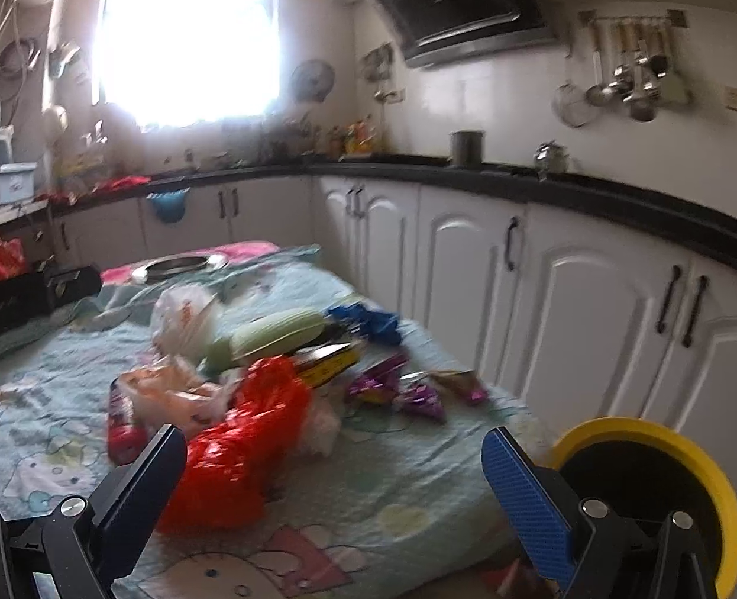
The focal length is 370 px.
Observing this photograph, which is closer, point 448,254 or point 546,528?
point 546,528

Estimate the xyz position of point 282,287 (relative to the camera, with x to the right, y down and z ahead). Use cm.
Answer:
(-13.1, -1.9, 54.7)

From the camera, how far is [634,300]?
551 millimetres

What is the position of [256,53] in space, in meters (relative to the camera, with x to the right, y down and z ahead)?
(-0.652, -1.568, 1.823)

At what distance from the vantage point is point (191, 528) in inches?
6.67

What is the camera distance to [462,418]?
284mm

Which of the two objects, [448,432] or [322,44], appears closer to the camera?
[448,432]

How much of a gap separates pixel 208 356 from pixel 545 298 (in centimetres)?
69.9

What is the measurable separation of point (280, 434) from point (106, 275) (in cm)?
68.9

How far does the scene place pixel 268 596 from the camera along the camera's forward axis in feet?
0.452

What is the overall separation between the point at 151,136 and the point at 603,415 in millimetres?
2373

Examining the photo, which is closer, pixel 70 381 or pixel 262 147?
pixel 70 381

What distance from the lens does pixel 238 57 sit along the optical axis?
5.845 ft

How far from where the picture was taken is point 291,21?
1838mm

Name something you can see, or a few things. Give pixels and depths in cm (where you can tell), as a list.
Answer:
- bedcover (368, 510): 19.6 cm
- yellow-rimmed bin (652, 510)

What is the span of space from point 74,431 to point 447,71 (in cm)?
189.7

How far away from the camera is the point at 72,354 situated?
1.069 feet

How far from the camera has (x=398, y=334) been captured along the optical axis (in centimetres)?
38.2
